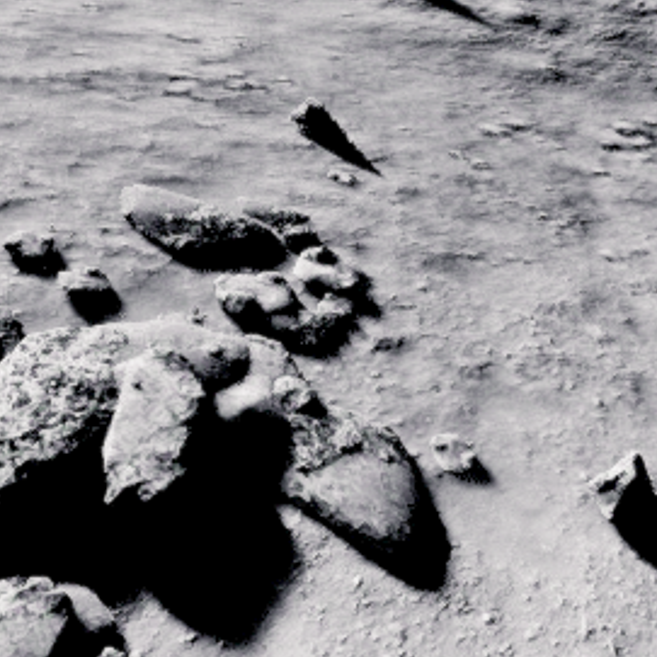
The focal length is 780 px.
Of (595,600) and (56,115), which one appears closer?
(595,600)

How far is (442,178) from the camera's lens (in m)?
13.8

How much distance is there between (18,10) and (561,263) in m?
11.6

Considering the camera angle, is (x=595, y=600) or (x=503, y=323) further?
(x=503, y=323)

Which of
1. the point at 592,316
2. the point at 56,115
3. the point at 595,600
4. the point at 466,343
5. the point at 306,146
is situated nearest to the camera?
the point at 595,600

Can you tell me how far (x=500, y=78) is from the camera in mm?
18164

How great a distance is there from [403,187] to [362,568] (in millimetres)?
7452

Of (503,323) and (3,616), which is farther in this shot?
(503,323)

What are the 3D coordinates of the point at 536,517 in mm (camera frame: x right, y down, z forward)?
(2039, 1742, 8001)

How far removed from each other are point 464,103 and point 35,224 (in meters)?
10.4

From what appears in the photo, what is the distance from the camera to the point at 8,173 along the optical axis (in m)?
10.4

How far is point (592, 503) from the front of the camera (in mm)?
8344

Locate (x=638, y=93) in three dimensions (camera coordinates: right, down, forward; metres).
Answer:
(8.23, -6.17, 19.25)

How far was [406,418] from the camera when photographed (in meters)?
8.70

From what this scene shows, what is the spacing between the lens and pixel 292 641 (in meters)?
6.40

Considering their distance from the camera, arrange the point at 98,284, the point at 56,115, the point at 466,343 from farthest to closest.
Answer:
1. the point at 56,115
2. the point at 466,343
3. the point at 98,284

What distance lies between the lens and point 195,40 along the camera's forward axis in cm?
1602

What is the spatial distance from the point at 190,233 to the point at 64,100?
4338 millimetres

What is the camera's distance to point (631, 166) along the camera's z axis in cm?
1605

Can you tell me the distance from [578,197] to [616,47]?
9989 millimetres

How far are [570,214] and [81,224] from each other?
8519mm

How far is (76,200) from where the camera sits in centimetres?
1027

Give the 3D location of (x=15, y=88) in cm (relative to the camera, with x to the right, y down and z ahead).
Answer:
(-508, -392, 1239)
